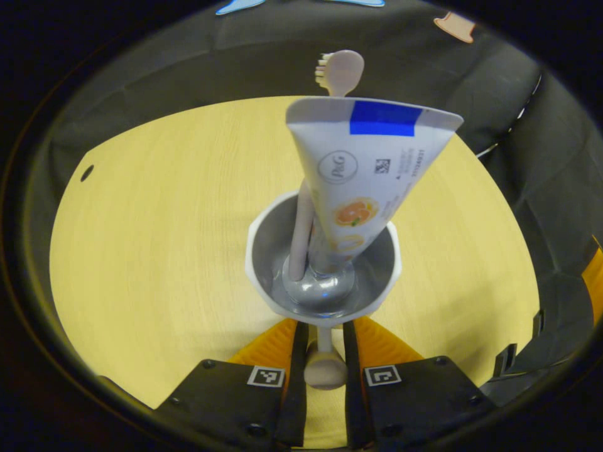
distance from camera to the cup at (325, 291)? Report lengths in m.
0.143 m

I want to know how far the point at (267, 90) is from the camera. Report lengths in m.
0.355 m

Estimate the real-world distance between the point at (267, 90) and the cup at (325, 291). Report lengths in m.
0.468 m

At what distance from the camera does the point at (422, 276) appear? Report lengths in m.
0.218 m

